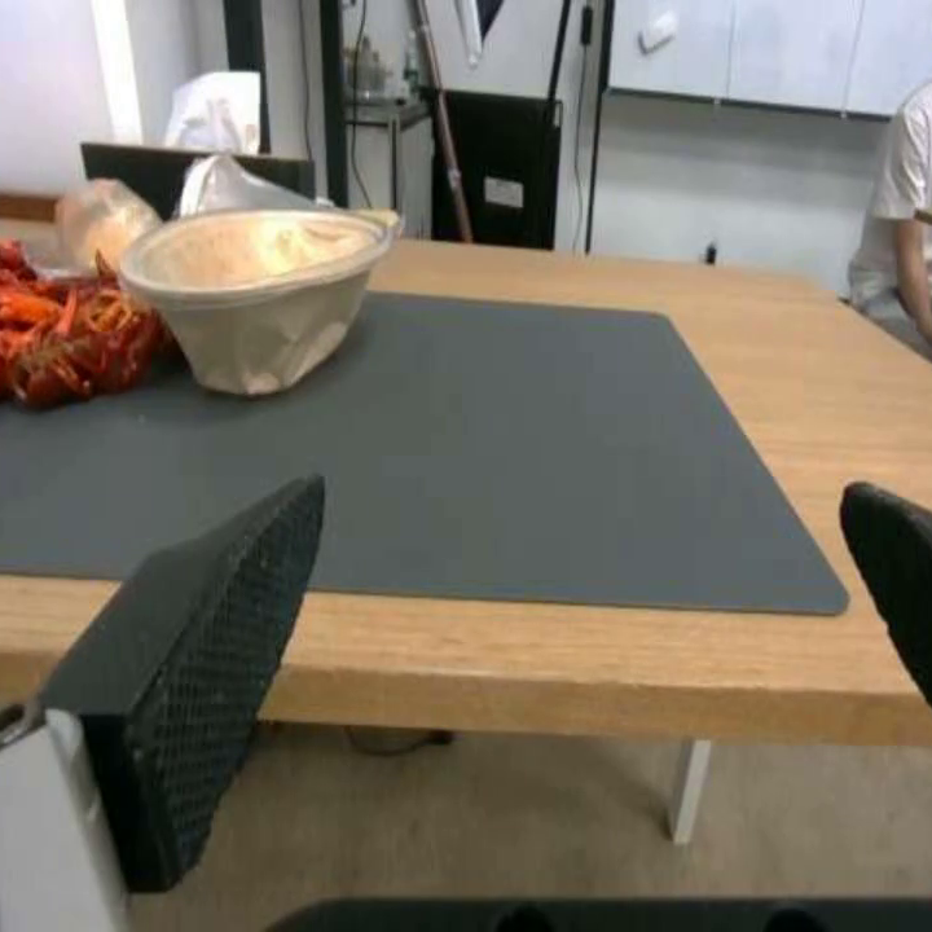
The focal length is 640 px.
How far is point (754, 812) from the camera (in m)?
1.154
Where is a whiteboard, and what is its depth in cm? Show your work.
Position in the image: (794, 47)
Edge pixels: (731, 44), (852, 56)
Size in the image = √((852 − 731)² + (56 − 44)²) = 122 px
Real size ≈ 48.2 cm
Distance = focal length × real size ÷ size in the image = 640 × 48.2 ÷ 122 = 252.9 cm
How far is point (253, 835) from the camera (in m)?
1.045
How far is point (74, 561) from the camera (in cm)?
27.1
